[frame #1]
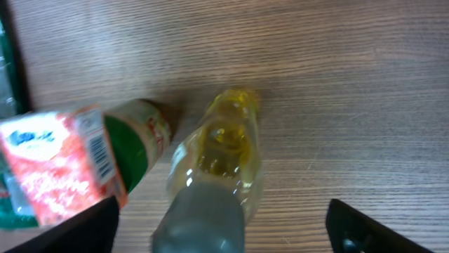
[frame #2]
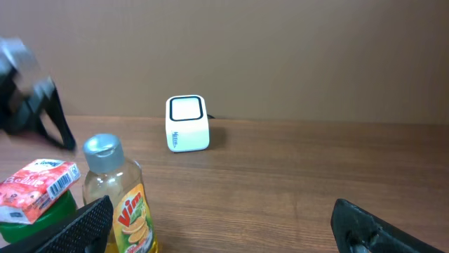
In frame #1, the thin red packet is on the left.
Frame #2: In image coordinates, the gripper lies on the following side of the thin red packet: right.
